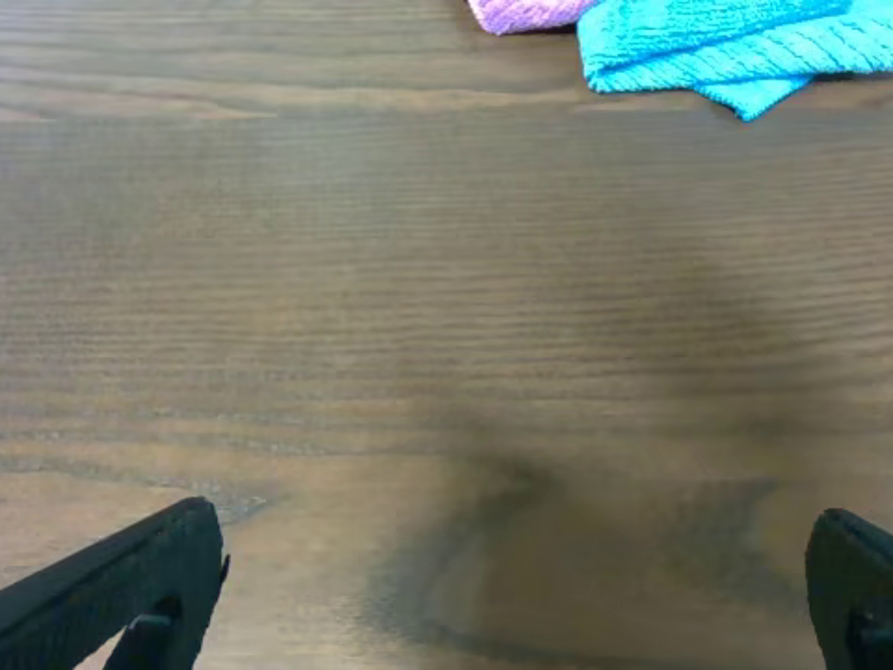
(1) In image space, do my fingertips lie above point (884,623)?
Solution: Yes.
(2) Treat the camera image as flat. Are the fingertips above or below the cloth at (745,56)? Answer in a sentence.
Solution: In the camera image, the fingertips are below the cloth at (745,56).
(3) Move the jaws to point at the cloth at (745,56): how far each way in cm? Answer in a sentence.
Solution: To line the gripper up with the cloth at (745,56), it should move 10.8 cm to the right and 7.2 cm up.
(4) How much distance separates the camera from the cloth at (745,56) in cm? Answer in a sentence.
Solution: The distance from the camera to the cloth at (745,56) is 27.9 cm.
